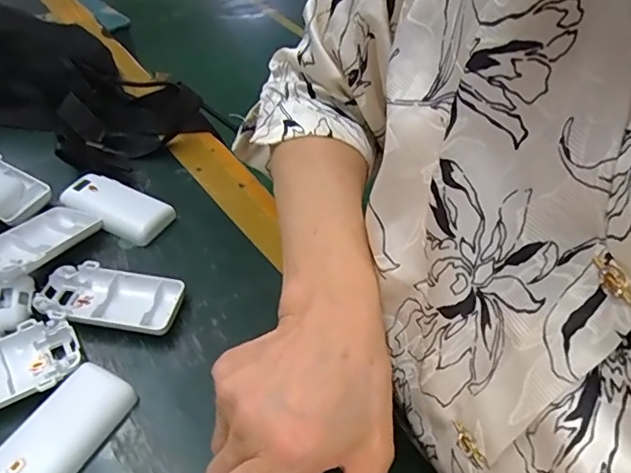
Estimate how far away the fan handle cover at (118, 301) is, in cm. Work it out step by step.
Edges: (46, 283), (178, 311)
Physical size: about 9.4 cm
Size in the image = sqrt((178 - 46)^2 + (311 - 283)^2) = 135 px
Focal length: about 520 px
Distance from the camera = focal length * physical size / size in the image = 520 * 9.4 / 135 = 36.2 cm
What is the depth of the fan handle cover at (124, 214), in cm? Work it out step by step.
Edges: (70, 185), (164, 230)
Physical size: about 8.5 cm
Size in the image = sqrt((164 - 70)^2 + (230 - 185)^2) = 104 px
Distance from the camera = focal length * physical size / size in the image = 520 * 8.5 / 104 = 42.5 cm
